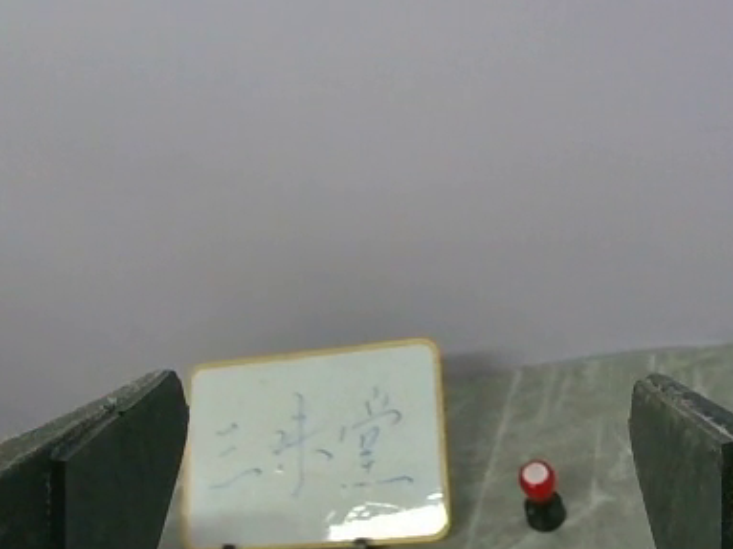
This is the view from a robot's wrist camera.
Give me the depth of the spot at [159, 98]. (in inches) Roughly 29.5 in from the viewpoint.
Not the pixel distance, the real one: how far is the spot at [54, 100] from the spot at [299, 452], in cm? Somewhere around 43.3 cm.
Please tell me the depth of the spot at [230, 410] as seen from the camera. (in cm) The camera is 85.6 cm from the spot at [230, 410].
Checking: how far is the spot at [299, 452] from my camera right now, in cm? The depth is 81.7 cm.
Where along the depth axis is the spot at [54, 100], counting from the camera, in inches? Maybe 30.2 in.
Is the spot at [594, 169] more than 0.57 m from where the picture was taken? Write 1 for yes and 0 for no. 1
